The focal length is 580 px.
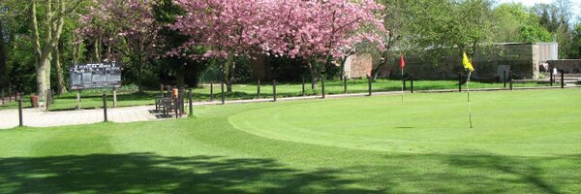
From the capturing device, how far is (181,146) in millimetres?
11789

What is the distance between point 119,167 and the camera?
934 centimetres

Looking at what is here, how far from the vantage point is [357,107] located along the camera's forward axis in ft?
67.3

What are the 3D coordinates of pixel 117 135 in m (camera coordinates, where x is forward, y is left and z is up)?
(14.45, 4.31, -0.95)

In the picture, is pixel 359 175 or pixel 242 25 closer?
pixel 359 175

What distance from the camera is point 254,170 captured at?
873 centimetres

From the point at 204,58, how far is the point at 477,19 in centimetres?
1683

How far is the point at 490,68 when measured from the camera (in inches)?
1658

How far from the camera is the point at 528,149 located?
378 inches

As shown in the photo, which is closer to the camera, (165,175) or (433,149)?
(165,175)

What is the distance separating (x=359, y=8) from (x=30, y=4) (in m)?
18.2

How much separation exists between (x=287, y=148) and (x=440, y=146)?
9.12 ft

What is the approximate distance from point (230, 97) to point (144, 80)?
1619cm

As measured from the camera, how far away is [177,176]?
8.42 metres

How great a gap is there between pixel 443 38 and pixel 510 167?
93.1 feet

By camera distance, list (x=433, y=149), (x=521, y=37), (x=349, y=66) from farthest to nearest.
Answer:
(x=521, y=37) > (x=349, y=66) > (x=433, y=149)

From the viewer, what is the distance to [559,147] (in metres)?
9.70

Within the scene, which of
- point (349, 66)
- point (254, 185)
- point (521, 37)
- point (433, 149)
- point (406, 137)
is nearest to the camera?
point (254, 185)

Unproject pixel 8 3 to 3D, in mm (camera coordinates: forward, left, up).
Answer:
(31047, 15114, 5003)

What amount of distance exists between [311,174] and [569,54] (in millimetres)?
81427

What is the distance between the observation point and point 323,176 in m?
8.12

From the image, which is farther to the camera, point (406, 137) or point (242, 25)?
point (242, 25)

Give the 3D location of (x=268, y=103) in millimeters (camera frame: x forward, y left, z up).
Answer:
(25938, 975, -282)
